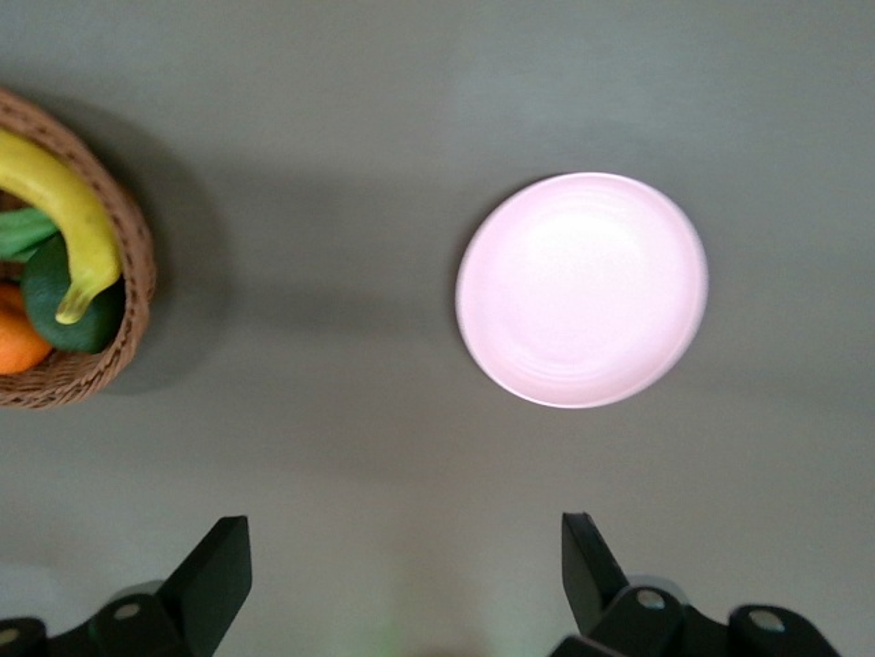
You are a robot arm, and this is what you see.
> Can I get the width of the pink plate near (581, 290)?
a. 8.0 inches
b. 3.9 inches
a. 8.0 inches
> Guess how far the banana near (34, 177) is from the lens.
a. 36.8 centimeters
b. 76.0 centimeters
a. 36.8 centimeters
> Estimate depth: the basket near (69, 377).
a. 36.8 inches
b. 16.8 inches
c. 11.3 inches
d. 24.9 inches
b. 16.8 inches
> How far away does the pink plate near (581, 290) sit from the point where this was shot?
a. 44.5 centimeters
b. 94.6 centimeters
a. 44.5 centimeters
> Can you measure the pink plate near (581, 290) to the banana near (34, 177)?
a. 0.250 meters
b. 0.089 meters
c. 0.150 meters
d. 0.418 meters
d. 0.418 meters
